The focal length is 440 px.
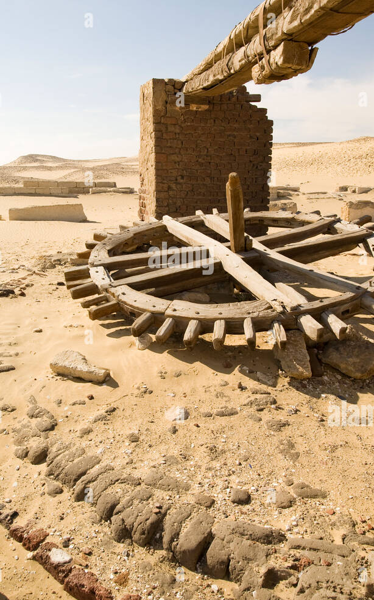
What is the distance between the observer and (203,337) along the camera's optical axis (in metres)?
4.63

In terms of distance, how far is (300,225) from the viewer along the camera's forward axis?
6.72m

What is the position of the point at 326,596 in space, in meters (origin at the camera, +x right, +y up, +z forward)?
(0.63, -1.33, 2.06)

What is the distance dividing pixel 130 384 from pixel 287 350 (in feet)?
4.57

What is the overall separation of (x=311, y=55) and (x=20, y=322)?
13.9 feet

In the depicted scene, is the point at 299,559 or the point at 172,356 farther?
the point at 172,356

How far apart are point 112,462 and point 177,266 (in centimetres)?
260

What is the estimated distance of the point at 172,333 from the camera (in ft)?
13.8

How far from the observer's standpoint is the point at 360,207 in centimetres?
1177

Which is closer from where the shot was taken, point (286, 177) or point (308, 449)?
point (308, 449)

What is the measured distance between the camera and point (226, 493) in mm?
2700

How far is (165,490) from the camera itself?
2714mm

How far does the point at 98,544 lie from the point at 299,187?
23.0 m

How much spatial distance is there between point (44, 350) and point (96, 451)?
1.80m

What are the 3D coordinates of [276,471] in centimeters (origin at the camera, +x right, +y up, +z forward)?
(57, -109, 288)

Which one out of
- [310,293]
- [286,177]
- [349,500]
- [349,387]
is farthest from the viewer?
[286,177]

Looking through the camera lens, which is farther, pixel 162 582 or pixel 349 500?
pixel 349 500

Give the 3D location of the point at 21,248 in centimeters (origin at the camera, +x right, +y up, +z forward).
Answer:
(-352, 110, 938)

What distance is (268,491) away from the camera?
2.72 m

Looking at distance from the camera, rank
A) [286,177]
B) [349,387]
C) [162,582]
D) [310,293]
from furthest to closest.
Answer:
[286,177]
[310,293]
[349,387]
[162,582]

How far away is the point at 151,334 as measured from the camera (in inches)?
178

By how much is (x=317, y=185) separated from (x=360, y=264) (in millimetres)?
19193

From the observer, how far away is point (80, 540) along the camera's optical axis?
2.46 meters
